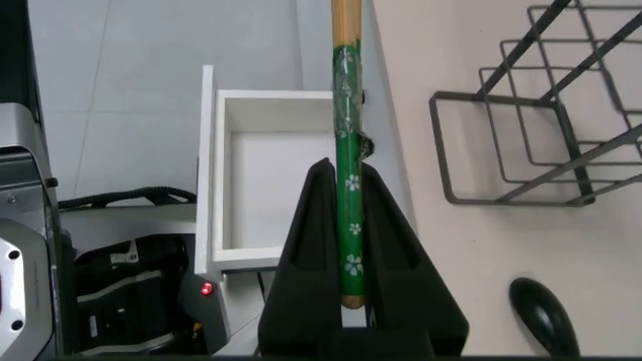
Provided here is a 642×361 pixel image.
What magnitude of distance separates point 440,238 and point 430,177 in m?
0.05

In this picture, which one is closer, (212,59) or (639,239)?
(639,239)

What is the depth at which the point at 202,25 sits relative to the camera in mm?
1212

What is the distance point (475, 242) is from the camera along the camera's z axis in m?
0.28

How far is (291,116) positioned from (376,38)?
0.31 metres

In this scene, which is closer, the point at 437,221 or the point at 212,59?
the point at 437,221

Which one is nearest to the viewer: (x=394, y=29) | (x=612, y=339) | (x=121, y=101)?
(x=612, y=339)

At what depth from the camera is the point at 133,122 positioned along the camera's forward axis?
3.542ft

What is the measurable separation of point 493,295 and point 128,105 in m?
1.19

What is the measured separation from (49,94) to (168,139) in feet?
1.47

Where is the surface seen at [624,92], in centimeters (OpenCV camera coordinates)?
(35.6, -10.3, 38.4)

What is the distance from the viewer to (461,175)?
29.5 cm

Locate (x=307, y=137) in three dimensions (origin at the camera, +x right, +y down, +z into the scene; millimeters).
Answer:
(-29, -93, 714)

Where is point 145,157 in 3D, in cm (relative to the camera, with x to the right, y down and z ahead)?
(-55.6, -7.2, 104.3)

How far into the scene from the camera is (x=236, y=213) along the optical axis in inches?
25.53

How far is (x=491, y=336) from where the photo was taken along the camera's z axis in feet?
0.82

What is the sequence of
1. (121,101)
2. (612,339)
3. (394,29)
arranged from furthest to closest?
(121,101) → (394,29) → (612,339)

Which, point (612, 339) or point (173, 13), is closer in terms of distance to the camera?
point (612, 339)

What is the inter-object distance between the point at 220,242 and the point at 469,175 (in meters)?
0.38

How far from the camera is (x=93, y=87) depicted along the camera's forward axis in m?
1.11

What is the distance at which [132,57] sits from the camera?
116.0 cm

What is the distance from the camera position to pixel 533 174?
1.020 ft

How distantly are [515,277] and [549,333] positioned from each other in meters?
0.04
